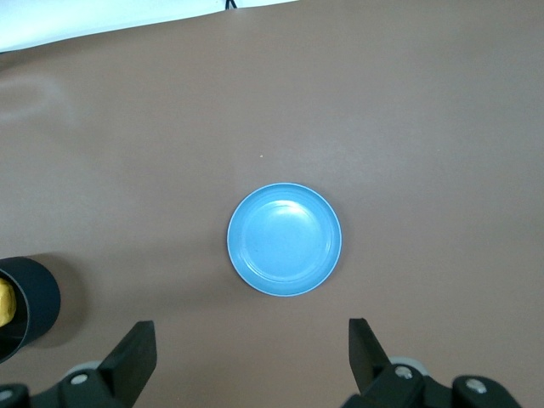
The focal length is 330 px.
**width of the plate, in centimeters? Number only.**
19.8

